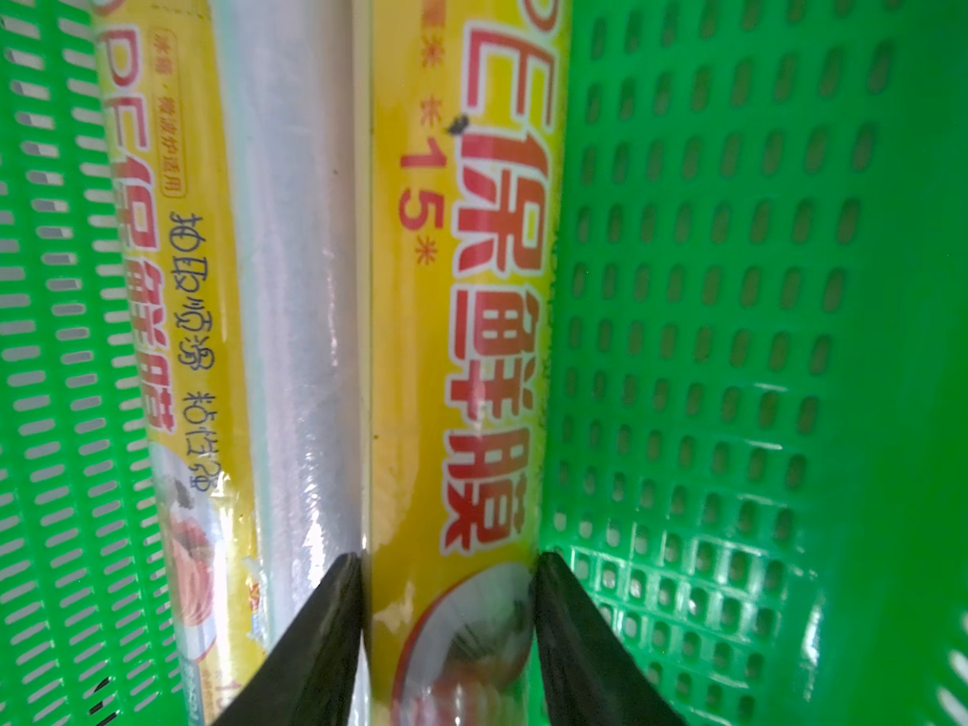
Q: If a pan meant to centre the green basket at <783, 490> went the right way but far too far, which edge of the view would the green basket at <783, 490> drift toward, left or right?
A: left
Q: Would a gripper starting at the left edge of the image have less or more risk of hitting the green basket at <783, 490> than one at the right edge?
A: less
